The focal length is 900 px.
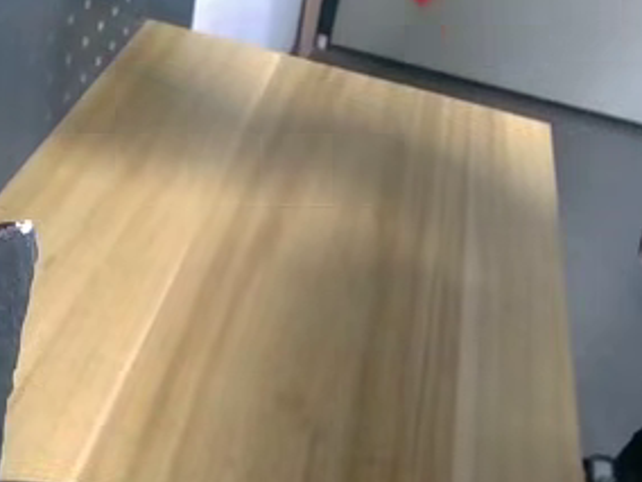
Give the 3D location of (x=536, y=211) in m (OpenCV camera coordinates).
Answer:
(0.120, -0.017, 0.506)

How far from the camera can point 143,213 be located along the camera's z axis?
432 millimetres

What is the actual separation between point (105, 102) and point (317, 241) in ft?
0.51

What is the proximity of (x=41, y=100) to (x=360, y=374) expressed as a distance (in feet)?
0.77

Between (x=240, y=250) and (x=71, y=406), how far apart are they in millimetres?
122

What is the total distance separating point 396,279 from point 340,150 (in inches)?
4.44

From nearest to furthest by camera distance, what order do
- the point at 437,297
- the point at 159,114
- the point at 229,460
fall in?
the point at 229,460
the point at 437,297
the point at 159,114

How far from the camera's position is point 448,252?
460mm

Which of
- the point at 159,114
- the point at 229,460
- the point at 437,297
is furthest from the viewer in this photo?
the point at 159,114

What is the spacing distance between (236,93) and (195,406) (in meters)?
0.25

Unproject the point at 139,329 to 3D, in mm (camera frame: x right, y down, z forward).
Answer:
(-77, 37, 375)

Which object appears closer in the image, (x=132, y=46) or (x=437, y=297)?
(x=437, y=297)

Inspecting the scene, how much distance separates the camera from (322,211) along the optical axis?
0.47 metres

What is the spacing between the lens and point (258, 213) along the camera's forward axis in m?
0.45

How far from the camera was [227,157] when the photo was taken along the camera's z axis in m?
0.49

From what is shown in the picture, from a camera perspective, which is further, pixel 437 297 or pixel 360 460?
pixel 437 297

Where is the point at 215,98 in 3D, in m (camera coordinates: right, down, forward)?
(-0.065, -0.087, 0.536)

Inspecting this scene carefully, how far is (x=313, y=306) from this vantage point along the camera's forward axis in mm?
409

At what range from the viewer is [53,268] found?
0.39 metres

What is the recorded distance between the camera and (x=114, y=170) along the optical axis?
45.4 centimetres

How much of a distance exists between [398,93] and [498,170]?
97mm

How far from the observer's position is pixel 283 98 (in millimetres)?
555
